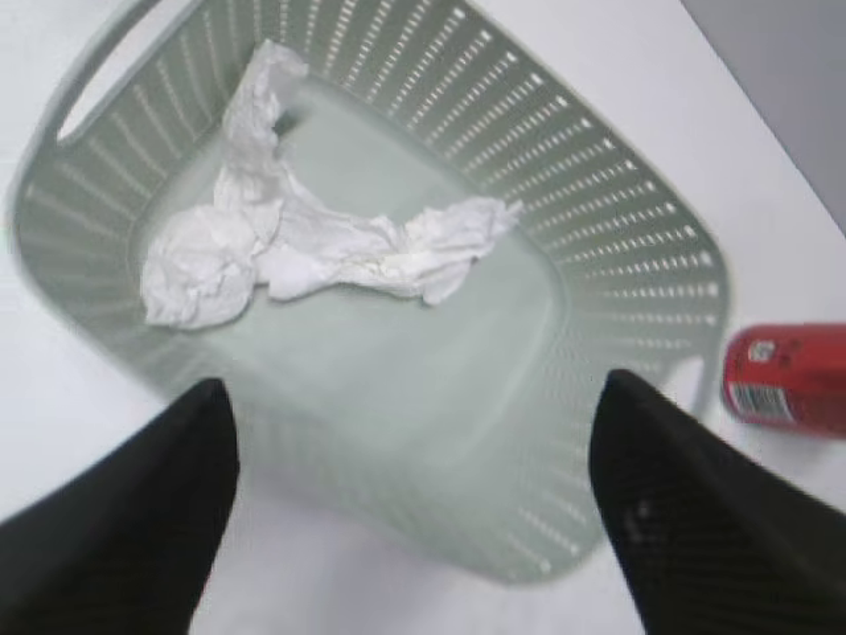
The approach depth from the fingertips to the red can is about 0.145 m.
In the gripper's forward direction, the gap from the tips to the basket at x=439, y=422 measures 0.134 m.
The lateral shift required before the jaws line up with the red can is 0.164 m right.
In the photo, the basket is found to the right of the gripper.
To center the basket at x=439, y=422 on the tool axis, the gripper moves 0.011 m right and 0.095 m down.
